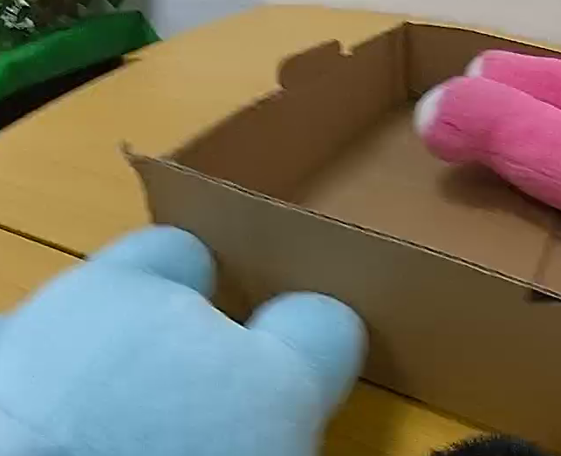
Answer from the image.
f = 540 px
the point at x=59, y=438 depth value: 13.2 cm
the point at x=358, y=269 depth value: 20.0 cm
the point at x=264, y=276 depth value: 22.9 cm
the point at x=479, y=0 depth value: 82.5 cm
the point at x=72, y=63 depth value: 108.8 cm
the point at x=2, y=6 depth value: 104.4 cm
